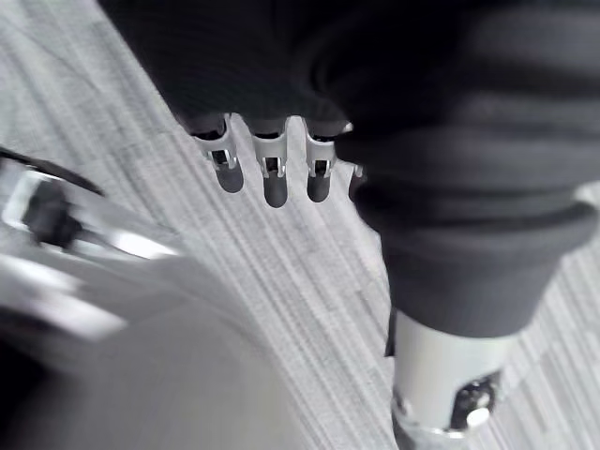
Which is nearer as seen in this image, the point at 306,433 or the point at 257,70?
the point at 257,70

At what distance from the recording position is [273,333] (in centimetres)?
60.2

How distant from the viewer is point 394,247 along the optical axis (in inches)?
2.92

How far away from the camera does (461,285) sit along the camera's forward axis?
2.57 inches

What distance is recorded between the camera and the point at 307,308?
630 millimetres

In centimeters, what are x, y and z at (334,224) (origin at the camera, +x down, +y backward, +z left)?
(-2.2, -65.8, -6.3)

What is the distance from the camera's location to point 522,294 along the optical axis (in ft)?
0.207

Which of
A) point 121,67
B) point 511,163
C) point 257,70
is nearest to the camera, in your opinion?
point 511,163

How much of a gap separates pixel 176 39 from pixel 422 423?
0.120m

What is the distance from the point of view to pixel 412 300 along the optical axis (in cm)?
7.6

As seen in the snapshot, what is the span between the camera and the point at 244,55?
0.231ft

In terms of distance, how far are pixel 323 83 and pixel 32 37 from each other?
0.689 metres

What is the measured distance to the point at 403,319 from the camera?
3.17 inches

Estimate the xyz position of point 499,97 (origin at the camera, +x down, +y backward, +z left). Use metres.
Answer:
(-0.023, -0.048, -0.032)

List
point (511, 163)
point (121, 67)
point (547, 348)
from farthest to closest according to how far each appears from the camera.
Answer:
point (547, 348), point (121, 67), point (511, 163)

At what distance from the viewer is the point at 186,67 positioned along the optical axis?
3.06 inches

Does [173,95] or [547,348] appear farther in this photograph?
[547,348]

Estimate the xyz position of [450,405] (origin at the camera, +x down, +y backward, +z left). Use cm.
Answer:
(4.6, -7.5, -3.8)

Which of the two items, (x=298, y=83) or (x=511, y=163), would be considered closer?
(x=511, y=163)

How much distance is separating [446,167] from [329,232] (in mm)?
599

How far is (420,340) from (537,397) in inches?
45.70

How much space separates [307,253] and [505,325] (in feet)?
1.869

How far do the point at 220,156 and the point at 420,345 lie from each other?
12.8cm
